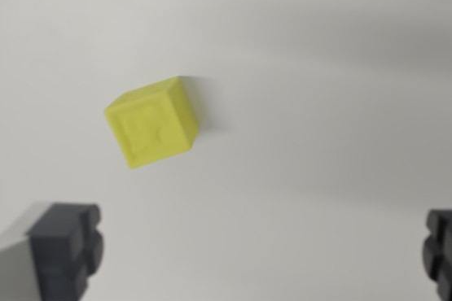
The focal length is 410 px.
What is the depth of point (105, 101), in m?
0.38
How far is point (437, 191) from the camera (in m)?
0.41
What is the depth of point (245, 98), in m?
0.38
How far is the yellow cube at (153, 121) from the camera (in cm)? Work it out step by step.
Actual span ~ 7.1 cm
Endpoints: (114, 135), (192, 109)
Apparent span = sqrt((192 - 114)**2 + (135 - 109)**2) = 82 px
Distance from the camera = focal length * actual span / apparent span = 410 * 7.1 / 82 = 35.5 cm
